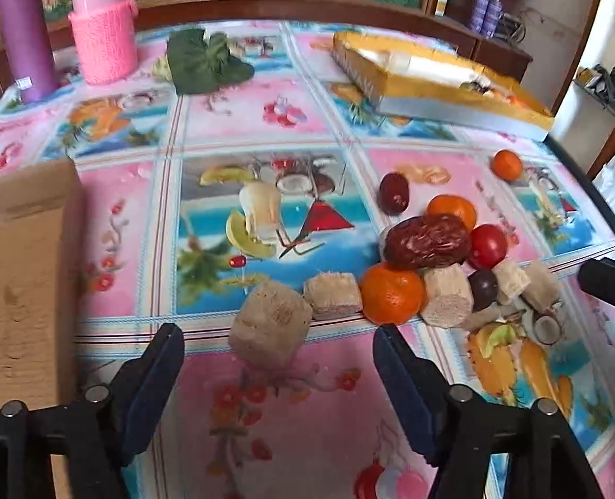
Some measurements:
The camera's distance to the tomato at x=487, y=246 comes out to 18.2 centimetres.
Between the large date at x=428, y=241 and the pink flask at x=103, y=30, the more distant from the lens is the pink flask.
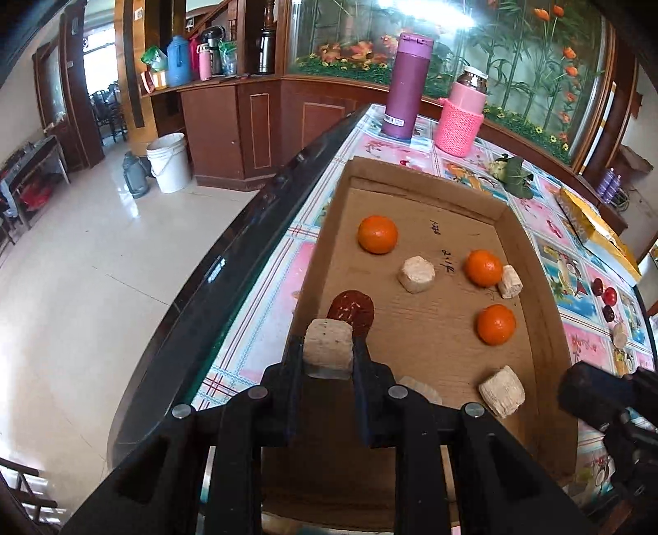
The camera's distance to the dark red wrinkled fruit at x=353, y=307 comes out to 15.1 centimetres.
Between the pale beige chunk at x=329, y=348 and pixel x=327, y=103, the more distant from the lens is pixel x=327, y=103.
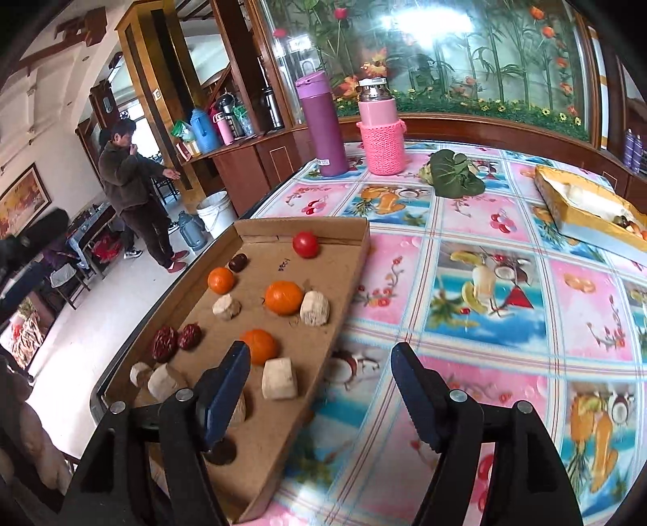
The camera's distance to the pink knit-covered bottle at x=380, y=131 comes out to 36.2 centimetres.
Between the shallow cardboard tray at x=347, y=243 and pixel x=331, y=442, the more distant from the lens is the shallow cardboard tray at x=347, y=243.
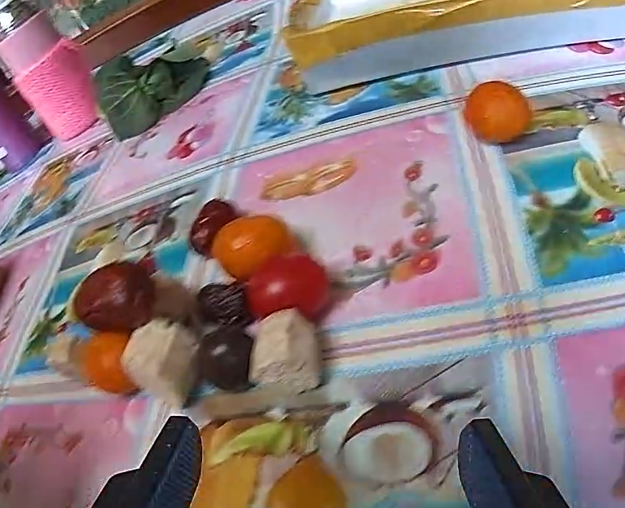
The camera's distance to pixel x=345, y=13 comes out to 41.9 centimetres.
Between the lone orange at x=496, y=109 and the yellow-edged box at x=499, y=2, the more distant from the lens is the yellow-edged box.
